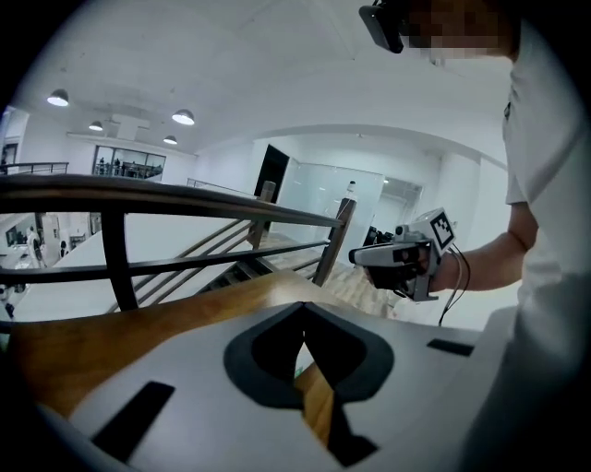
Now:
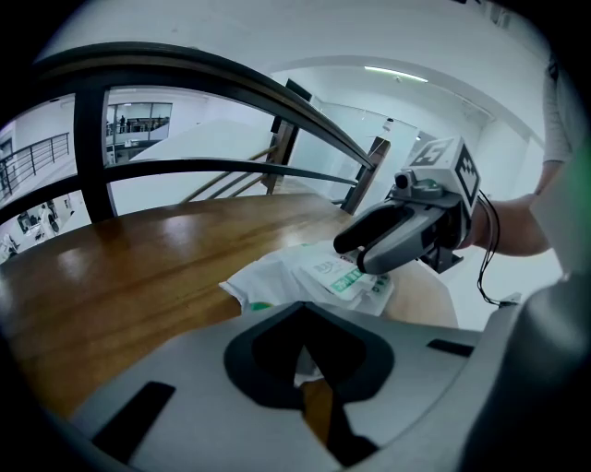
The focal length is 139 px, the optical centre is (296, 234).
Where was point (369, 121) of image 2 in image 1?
[341, 175]
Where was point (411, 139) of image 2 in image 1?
[379, 184]
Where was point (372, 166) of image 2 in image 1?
[341, 224]
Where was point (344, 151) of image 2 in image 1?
[311, 223]
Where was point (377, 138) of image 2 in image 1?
[343, 200]
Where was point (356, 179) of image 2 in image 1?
[329, 239]
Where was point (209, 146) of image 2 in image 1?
hidden
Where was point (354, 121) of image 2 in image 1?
[328, 177]
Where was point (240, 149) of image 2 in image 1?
hidden
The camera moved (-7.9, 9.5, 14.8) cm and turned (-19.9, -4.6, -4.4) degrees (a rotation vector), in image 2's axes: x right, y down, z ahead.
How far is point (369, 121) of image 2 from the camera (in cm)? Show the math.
In image 1: (341, 175)
Lens distortion: too large to triangulate
Depth by eye ≈ 239.8 cm
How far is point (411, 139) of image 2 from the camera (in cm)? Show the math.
In image 1: (379, 184)
Lens distortion: too large to triangulate
Depth by eye ≈ 199.2 cm
